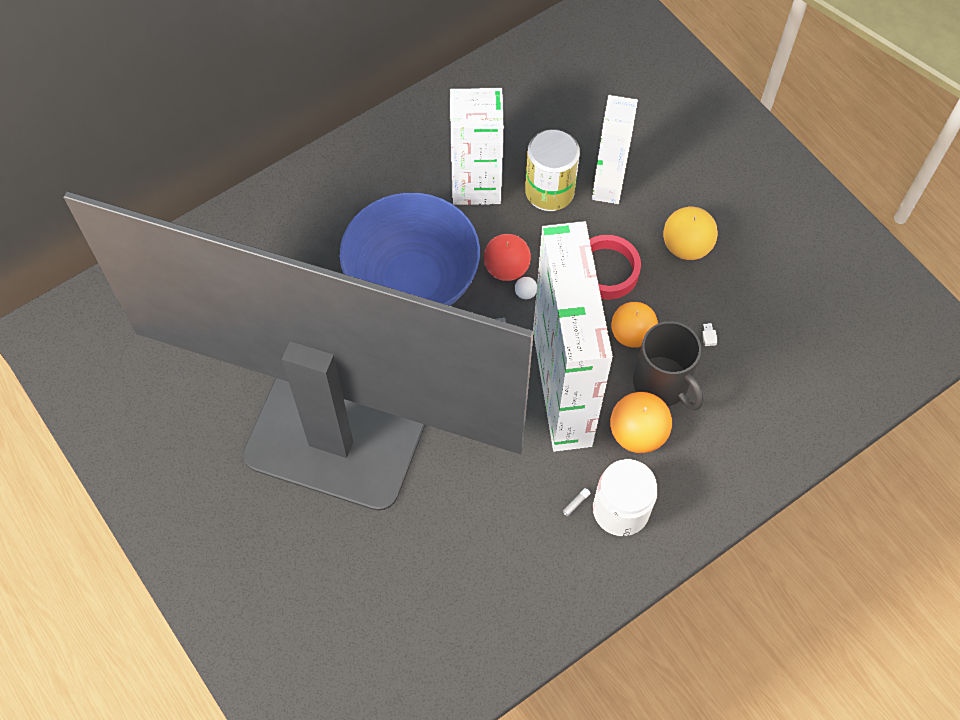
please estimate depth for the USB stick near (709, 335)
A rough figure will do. 179 centimetres
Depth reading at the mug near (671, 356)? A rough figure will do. 177 centimetres
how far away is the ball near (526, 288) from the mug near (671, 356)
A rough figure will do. 23 centimetres
